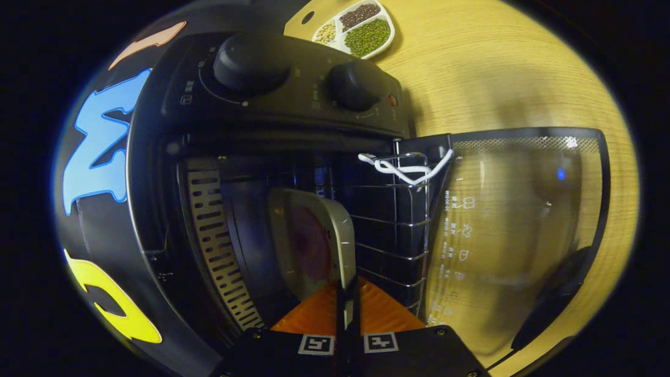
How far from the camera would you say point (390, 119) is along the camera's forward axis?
0.421ft

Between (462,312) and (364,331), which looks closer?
(364,331)

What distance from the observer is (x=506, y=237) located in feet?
0.339

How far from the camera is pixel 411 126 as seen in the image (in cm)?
16.5

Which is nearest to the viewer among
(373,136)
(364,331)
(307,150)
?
(364,331)

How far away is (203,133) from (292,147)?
4.5cm

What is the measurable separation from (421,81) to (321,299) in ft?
0.713

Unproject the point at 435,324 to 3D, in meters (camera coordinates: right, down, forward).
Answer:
(0.116, 0.180, 0.153)

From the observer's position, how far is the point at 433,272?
0.518 feet

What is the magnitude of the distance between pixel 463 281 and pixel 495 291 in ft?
0.119

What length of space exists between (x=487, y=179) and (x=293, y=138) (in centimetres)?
13.6

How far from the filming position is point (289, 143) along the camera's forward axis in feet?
0.303

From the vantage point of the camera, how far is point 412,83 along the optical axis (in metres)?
0.153

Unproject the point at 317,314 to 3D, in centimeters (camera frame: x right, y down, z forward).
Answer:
(-1.1, 7.8, 8.6)

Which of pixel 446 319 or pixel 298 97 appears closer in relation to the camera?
pixel 298 97

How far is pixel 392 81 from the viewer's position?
13.5 centimetres

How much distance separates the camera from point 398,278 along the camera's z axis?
0.453 feet
